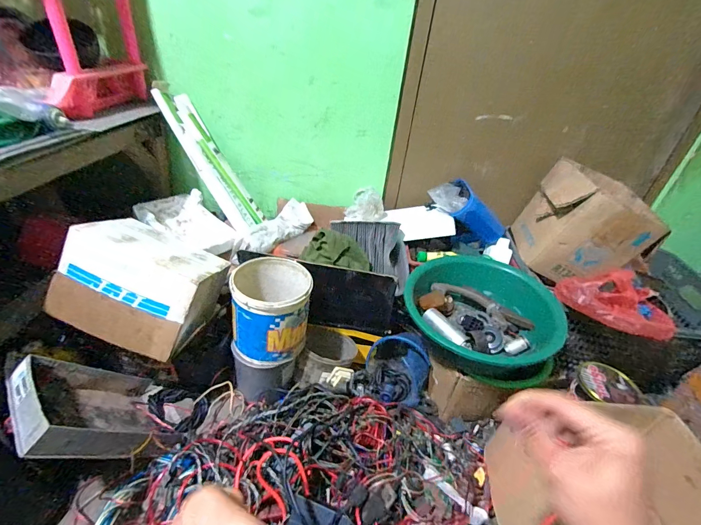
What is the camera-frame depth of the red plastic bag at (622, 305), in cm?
78.0
